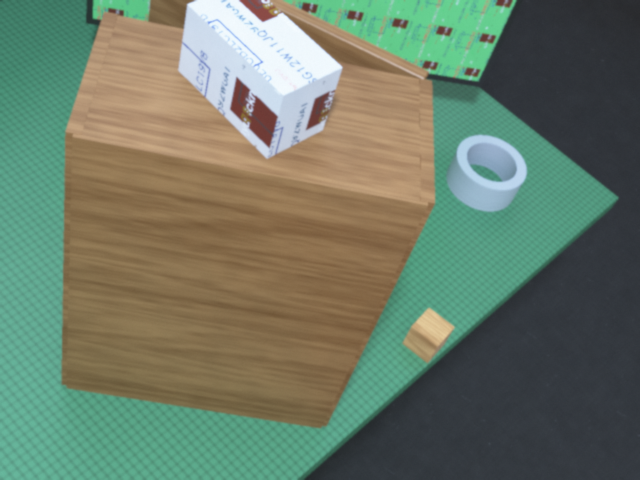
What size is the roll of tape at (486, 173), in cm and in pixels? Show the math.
True size ~ 10.3 cm
Edge pixels: (453, 157), (518, 189)
Apparent size = sqrt((518 - 453)**2 + (189 - 157)**2) = 72 px
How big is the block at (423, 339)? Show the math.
True size ~ 5.5 cm
Edge pixels: (414, 352), (441, 317)
Apparent size = sqrt((441 - 414)**2 + (352 - 317)**2) = 44 px
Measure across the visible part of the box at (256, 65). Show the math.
True size ~ 9.4 cm
Edge pixels: (216, 106), (295, 26)
Apparent size = sqrt((295 - 216)**2 + (106 - 26)**2) = 112 px
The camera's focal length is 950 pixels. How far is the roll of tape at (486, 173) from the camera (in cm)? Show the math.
Distance from the camera = focal length * true size / apparent size = 950 * 10.3 / 72 = 135.9 cm
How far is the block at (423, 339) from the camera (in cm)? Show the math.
Distance from the camera = focal length * true size / apparent size = 950 * 5.5 / 44 = 118.8 cm
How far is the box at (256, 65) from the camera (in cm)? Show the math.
Distance from the camera = focal length * true size / apparent size = 950 * 9.4 / 112 = 79.7 cm
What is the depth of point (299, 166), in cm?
78.1
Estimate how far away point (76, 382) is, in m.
1.048
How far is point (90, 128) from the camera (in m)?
0.757
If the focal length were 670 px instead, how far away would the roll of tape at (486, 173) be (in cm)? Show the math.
Distance from the camera = focal length * true size / apparent size = 670 * 10.3 / 72 = 95.8 cm
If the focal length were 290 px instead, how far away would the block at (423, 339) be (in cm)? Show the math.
Distance from the camera = focal length * true size / apparent size = 290 * 5.5 / 44 = 36.2 cm
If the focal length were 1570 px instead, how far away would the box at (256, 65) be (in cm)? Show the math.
Distance from the camera = focal length * true size / apparent size = 1570 * 9.4 / 112 = 131.8 cm
